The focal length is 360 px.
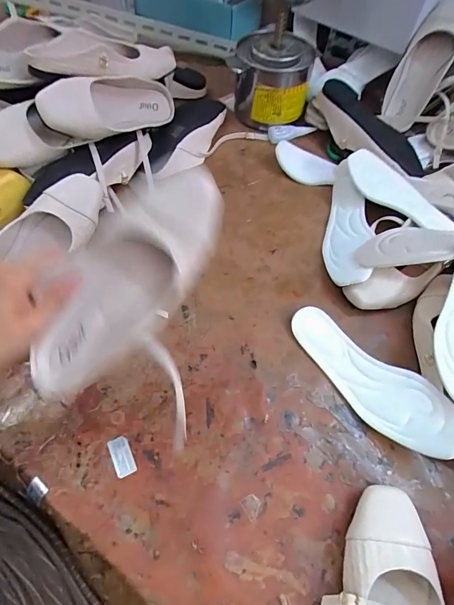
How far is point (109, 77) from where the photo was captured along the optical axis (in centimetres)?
53.3

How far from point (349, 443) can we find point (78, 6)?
3.267 feet

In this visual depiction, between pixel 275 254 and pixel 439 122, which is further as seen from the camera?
pixel 439 122

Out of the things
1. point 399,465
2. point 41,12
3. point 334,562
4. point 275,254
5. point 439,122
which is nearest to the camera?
point 334,562

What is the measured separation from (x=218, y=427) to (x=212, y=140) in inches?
19.20

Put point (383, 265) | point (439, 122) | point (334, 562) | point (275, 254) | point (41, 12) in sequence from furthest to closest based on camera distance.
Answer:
point (41, 12) → point (439, 122) → point (275, 254) → point (383, 265) → point (334, 562)

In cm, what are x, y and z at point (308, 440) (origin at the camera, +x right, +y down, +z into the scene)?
(9.1, 15.3, 39.8)

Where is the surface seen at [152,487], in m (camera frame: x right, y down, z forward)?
(-0.077, 0.191, 0.369)

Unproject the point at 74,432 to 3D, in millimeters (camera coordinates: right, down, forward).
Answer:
(-167, 142, 391)

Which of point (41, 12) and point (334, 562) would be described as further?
point (41, 12)

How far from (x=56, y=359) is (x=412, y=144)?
0.679m

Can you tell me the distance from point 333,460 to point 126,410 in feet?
0.776

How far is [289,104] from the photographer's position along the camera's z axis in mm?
620

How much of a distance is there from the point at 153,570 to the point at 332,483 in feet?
0.635

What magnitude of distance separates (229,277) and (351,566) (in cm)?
34.7

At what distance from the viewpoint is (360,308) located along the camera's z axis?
477mm

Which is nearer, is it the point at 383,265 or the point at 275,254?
the point at 383,265

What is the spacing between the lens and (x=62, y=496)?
35.9cm

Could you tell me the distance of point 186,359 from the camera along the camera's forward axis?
44.1cm

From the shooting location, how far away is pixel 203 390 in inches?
16.70

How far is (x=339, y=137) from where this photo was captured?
0.620 meters

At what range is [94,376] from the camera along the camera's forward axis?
423 millimetres

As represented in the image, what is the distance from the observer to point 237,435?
0.397 meters
